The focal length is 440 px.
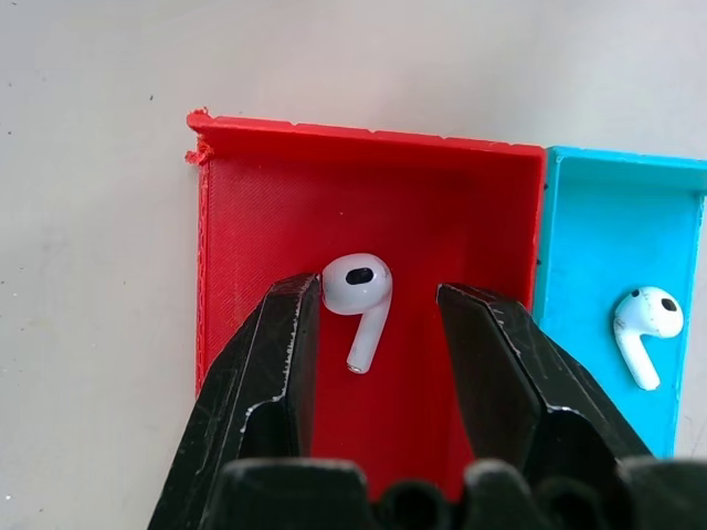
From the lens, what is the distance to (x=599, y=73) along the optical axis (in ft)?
0.401

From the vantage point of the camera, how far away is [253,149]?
10.3cm

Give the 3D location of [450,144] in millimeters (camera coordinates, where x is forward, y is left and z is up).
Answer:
(86, -20, 24)

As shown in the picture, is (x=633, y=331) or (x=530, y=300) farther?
(x=633, y=331)

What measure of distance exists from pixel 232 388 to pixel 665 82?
145 millimetres

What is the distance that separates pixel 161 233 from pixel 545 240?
0.298ft

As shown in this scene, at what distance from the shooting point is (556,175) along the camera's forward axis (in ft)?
0.308

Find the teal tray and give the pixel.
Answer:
(602, 211)

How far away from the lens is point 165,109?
106 mm

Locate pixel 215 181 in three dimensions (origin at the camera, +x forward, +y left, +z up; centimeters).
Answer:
(10.9, 3.2, 2.1)

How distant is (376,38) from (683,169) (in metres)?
0.079

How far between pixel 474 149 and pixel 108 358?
0.102m

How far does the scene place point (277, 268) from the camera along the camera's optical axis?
4.40 inches

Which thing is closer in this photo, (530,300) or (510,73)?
(530,300)

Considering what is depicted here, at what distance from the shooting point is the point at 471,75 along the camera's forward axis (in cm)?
11.6

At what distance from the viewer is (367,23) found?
0.111m

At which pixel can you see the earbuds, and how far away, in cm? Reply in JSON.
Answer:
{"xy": [360, 288], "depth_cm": 10.4}

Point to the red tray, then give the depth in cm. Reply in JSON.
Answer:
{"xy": [266, 188], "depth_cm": 11.0}

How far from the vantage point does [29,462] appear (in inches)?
4.41
